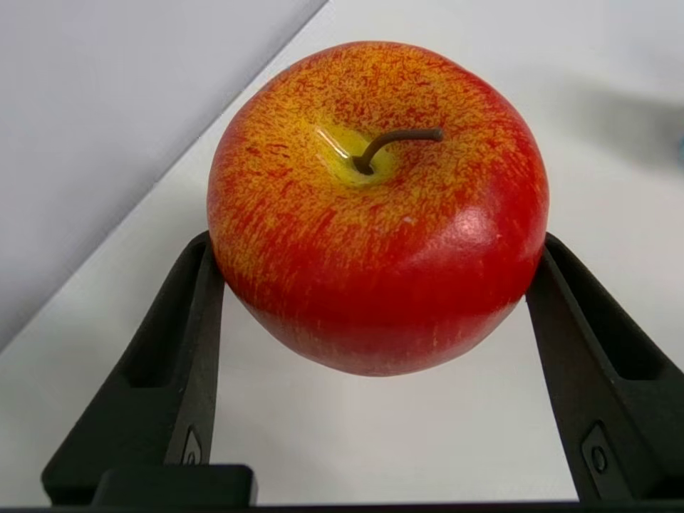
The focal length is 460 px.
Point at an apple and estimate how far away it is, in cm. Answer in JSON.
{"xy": [378, 229], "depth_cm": 8.5}
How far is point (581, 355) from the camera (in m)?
0.085
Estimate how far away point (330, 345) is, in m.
0.091
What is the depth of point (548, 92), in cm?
29.6
